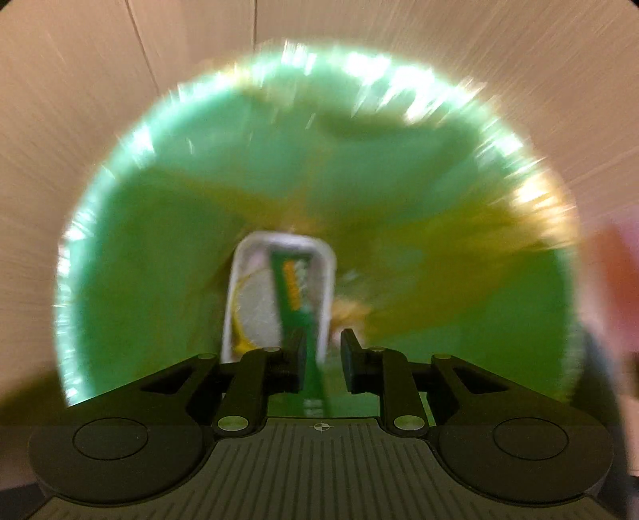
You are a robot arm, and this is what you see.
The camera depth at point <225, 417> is 0.061 meters.
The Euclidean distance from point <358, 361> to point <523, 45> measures 0.176 meters.
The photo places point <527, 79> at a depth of 0.114 meters.
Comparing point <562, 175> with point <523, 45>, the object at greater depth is point <562, 175>.
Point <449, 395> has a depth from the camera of 0.068 meters.
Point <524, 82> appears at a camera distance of 0.117 meters.
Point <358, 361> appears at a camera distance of 0.103 meters.
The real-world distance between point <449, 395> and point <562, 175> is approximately 0.203 meters.
